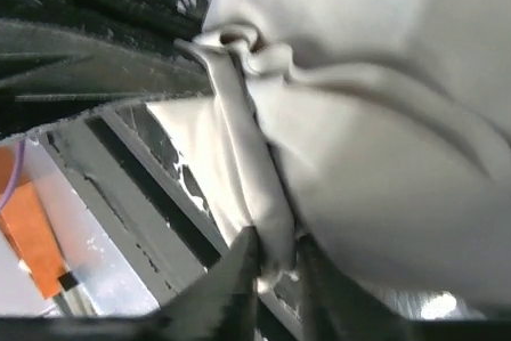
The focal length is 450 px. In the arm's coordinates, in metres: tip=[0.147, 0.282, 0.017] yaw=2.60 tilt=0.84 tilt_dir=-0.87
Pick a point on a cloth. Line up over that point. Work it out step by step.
Cloth: at (407, 41)
Where the gripper would land: (295, 230)
Error right in the image ~ 0.033 m
Error up in the image ~ 0.073 m
Image right, in the arm's axes = (cos(yaw), sin(yaw)) = (cos(2.60), sin(2.60)) = (-0.857, 0.516)
Image up, in the arm's axes = (-sin(yaw), cos(yaw)) = (-0.516, -0.857)
Move = error right * image right + error up * image up = 0.033 * (-0.857, 0.516) + 0.073 * (-0.516, -0.857) = (-0.066, -0.046) m
New position = tip + move = (0.147, 0.282) + (-0.066, -0.046) = (0.081, 0.236) m
Length of the move = sqrt((-0.066)**2 + (-0.046)**2) = 0.080 m
Lined up to begin with (within 0.02 m)? 0.080 >= 0.02, so no
